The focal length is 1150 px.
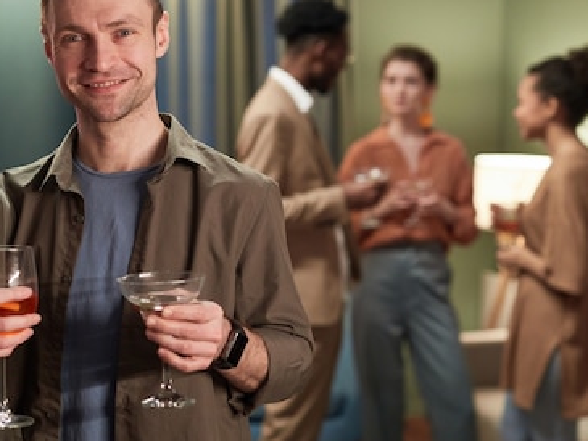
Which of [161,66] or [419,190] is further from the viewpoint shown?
[419,190]

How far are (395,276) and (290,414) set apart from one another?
1.65 ft

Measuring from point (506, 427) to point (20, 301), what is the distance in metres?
2.15

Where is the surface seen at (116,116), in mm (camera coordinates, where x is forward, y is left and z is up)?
(1379, 215, 126)

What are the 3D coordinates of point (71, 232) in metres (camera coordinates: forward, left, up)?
(1.41, 0.27, -0.02)

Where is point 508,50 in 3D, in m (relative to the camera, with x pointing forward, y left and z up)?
(4.42, -0.81, 0.65)

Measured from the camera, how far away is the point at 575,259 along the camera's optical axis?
292 centimetres

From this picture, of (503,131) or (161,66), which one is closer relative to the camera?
(161,66)

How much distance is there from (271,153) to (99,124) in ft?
5.26

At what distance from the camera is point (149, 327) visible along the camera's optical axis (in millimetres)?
1247

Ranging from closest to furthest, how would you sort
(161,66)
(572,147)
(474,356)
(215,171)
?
(215,171) → (161,66) → (572,147) → (474,356)

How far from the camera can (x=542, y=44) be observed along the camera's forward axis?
432 centimetres

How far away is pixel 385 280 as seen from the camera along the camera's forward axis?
3.37m

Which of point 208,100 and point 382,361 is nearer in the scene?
point 208,100

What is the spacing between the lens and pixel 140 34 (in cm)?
137

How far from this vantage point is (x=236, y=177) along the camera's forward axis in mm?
1439

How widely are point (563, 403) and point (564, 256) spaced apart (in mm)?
380

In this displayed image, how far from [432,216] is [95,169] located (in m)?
2.03

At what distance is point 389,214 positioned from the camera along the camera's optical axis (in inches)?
131

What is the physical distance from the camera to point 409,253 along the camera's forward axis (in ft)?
11.0

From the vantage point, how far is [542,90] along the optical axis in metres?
2.99

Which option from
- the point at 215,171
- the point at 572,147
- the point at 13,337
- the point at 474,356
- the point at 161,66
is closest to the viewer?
the point at 13,337

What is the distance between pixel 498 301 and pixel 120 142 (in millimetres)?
3085
